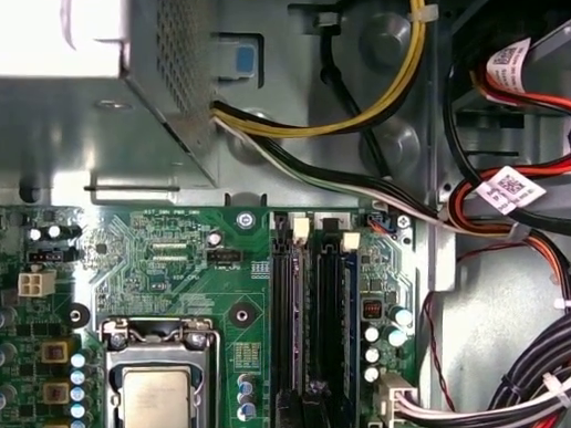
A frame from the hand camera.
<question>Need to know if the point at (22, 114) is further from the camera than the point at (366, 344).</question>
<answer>Nope.</answer>
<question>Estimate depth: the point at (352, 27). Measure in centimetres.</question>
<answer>The camera is 21.9 cm from the point at (352, 27).</answer>
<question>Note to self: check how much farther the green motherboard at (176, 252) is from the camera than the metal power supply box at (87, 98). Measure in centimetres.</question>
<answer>Roughly 12.9 cm farther from the camera.</answer>
